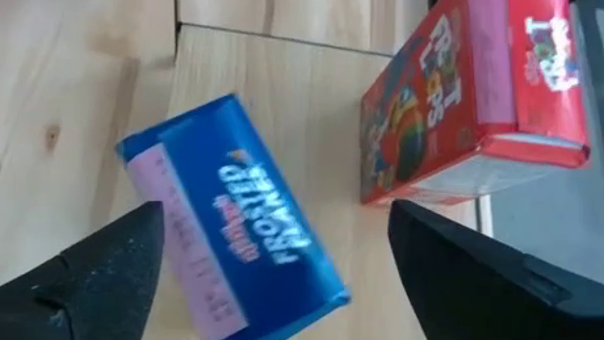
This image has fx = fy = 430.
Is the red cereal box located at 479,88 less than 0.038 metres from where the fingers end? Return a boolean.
False
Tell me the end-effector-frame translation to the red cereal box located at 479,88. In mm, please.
69 millimetres right; 24 millimetres up; 49 millimetres forward.
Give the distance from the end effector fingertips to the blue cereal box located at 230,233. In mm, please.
16 millimetres.
